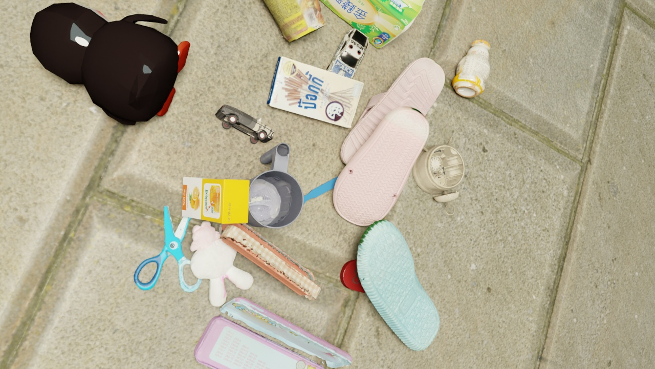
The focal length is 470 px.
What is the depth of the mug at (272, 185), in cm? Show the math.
Edges: (279, 143), (275, 227)
Actual span ≈ 12.7 cm
Apparent span = √((279 − 275)² + (227 − 143)²) = 84 px
Depth = focal length × actual span / apparent span = 470 × 12.7 / 84 = 71.1 cm
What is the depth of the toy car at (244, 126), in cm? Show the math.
Edges: (217, 110), (271, 139)
Actual span ≈ 9.6 cm
Apparent span = √((271 − 217)² + (139 − 110)²) = 61 px
Depth = focal length × actual span / apparent span = 470 × 9.6 / 61 = 74.0 cm
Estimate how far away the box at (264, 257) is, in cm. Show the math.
Edges: (223, 224), (319, 293)
Actual span ≈ 18.0 cm
Apparent span = √((319 − 223)² + (293 − 224)²) = 118 px
Depth = focal length × actual span / apparent span = 470 × 18.0 / 118 = 71.7 cm
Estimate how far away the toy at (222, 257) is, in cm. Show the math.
Edges: (202, 221), (244, 290)
Actual span ≈ 12.0 cm
Apparent span = √((244 − 202)² + (290 − 221)²) = 81 px
Depth = focal length × actual span / apparent span = 470 × 12.0 / 81 = 69.6 cm
